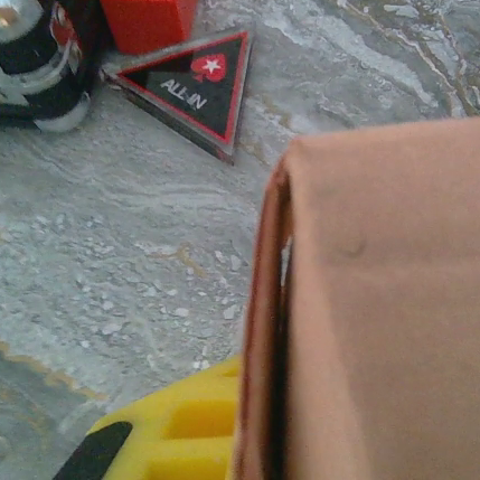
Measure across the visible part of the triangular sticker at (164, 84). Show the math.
Real size ≈ 5.6 cm
Edge pixels: (105, 75), (241, 97)
Size in pixels = √((241 − 105)² + (97 − 75)²) = 138 px
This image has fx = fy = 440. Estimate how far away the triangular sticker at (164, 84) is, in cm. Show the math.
Distance from the camera = focal length × real size ÷ size in pixels = 440 × 5.6 ÷ 138 = 17.9 cm
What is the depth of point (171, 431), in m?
0.062
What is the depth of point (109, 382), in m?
0.133
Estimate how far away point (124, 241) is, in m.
0.154
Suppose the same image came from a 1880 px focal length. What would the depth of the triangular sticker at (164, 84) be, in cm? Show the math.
Distance from the camera = focal length × real size ÷ size in pixels = 1880 × 5.6 ÷ 138 = 76.3 cm
